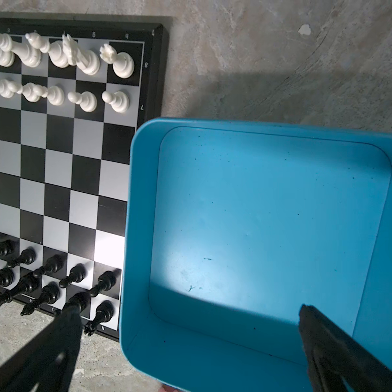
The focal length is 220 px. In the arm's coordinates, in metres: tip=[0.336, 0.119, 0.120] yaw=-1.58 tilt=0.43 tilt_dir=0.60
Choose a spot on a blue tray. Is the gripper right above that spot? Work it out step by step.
Blue tray: pixel (135, 203)
Spot straight below the gripper: (217, 236)
Error right in the image ≈ -0.057 m
Error up in the image ≈ 0.033 m
Image right, in the arm's axes = (cos(yaw), sin(yaw)) = (cos(-1.58), sin(-1.58)) = (-0.009, -1.000)
Image up, in the arm's axes = (-sin(yaw), cos(yaw)) = (1.000, -0.009)
Move = error right × image right + error up × image up = -0.057 × (-0.009, -1.000) + 0.033 × (1.000, -0.009) = (0.034, 0.057) m
Target = tip + move = (0.336, 0.119) + (0.034, 0.057) = (0.370, 0.176) m
Distance to move = √(0.034² + 0.057²) = 0.066 m
Lined up (within 0.02 m)? 0.066 ≥ 0.02, so no
